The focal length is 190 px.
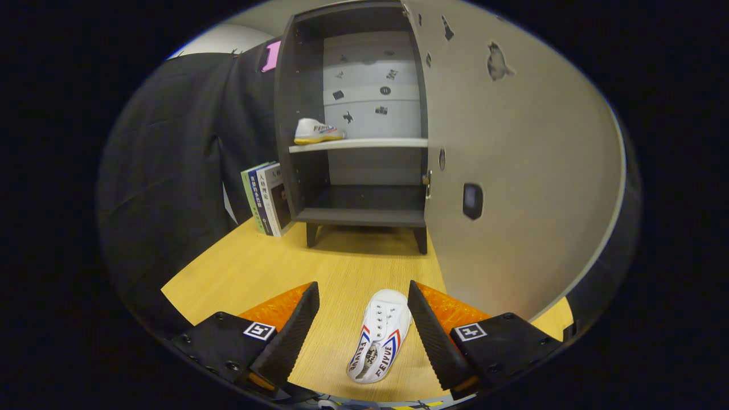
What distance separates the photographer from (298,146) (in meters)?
0.376

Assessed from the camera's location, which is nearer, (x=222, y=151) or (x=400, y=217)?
(x=400, y=217)

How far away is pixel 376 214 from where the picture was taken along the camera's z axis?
0.422 metres

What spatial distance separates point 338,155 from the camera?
613 millimetres

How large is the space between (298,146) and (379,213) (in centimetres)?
26.0

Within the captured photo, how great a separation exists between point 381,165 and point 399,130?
0.154 m

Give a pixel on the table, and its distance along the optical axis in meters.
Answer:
[256,273], 0.377 meters

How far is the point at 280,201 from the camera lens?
1.668ft

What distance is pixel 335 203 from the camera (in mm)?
496

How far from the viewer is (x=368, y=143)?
1.103 feet

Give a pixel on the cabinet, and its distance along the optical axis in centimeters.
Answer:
(356, 114), 54.7 centimeters

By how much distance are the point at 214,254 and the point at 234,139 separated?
0.549 metres

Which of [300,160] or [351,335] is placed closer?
[351,335]

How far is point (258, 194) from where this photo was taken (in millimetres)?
464

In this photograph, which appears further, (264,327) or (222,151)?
(222,151)

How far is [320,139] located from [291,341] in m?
0.421

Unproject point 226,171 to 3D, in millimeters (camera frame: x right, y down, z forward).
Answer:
(-624, -208, 624)

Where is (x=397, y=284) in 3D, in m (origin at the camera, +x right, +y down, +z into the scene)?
(0.056, 0.166, 0.348)

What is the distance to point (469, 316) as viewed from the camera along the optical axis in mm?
78
